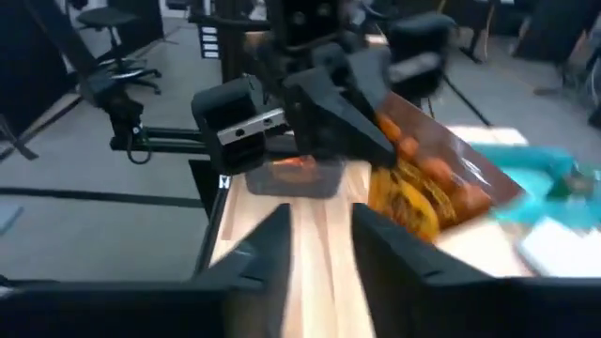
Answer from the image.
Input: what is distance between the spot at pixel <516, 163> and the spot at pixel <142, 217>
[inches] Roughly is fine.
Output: Around 70 in
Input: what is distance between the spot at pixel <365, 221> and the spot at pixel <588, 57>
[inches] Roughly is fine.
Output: Around 208 in
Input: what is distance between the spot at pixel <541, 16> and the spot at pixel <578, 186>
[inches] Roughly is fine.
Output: Around 191 in
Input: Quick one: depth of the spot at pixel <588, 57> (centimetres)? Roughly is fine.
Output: Around 375 cm
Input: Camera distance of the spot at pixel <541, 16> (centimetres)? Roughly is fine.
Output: Around 402 cm
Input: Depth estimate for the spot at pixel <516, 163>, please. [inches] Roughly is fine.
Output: Around 28 in
